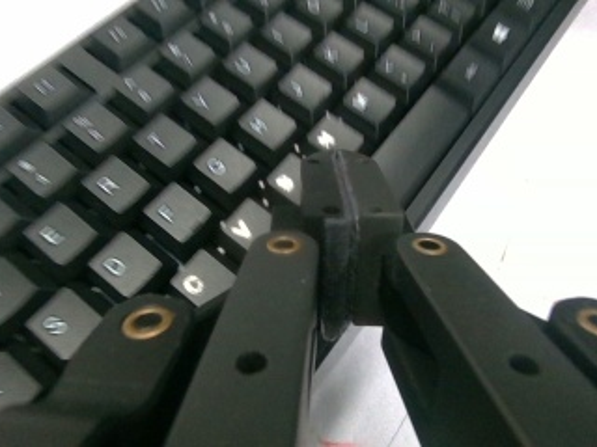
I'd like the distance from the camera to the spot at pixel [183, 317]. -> 6.4 centimetres
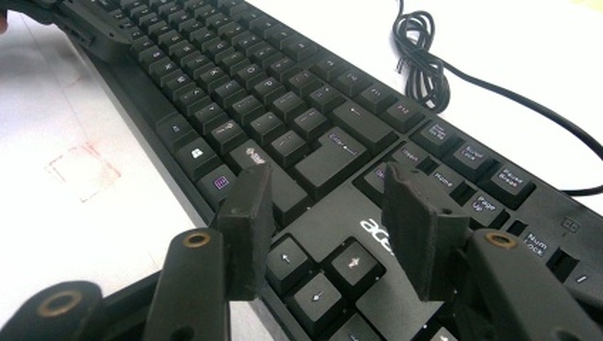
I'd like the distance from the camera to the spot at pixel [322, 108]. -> 17.0 centimetres
